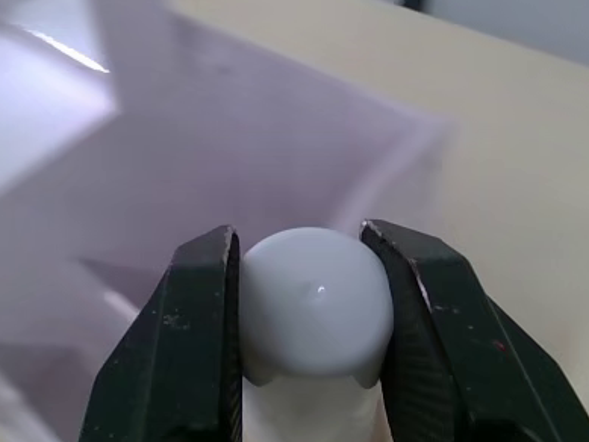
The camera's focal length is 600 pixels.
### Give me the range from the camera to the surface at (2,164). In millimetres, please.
~231 millimetres

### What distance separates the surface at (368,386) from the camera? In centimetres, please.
~8.7 centimetres

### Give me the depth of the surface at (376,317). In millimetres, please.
~82 millimetres

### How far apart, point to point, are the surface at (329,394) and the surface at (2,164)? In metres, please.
~0.198 metres

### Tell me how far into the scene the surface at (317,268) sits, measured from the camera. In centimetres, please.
~8.6 centimetres

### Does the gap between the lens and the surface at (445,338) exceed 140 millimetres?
nope

